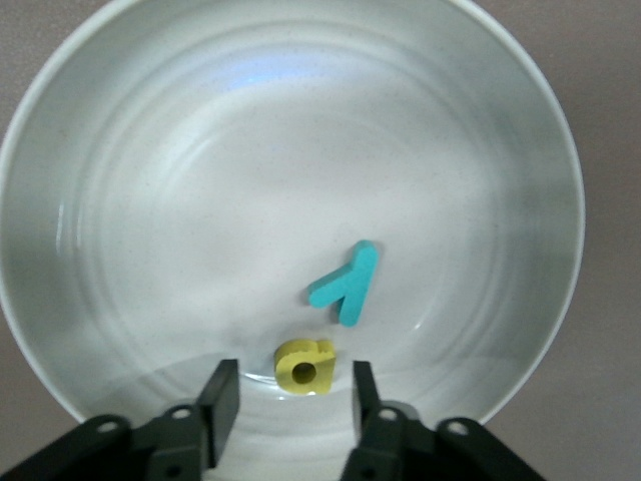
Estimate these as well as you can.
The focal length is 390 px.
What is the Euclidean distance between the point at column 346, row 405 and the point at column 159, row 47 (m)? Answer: About 0.159 m, straight-line.
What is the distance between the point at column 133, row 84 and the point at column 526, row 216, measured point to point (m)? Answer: It comes to 0.142 m.
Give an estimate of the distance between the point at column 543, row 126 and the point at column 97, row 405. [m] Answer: The distance is about 0.188 m.
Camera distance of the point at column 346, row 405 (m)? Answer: I'd say 0.178 m.
